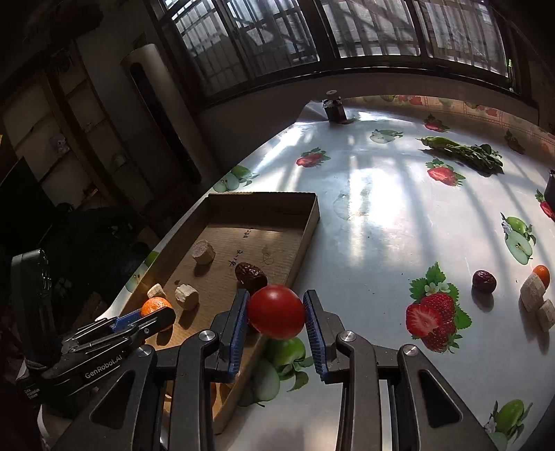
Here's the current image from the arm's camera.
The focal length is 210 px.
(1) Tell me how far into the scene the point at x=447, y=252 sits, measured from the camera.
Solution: 18.5 cm.
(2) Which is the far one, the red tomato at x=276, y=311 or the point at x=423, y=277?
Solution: The point at x=423, y=277.
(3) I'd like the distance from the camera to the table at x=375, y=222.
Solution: 25.4 cm.
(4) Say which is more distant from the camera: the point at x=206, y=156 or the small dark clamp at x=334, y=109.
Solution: The point at x=206, y=156.
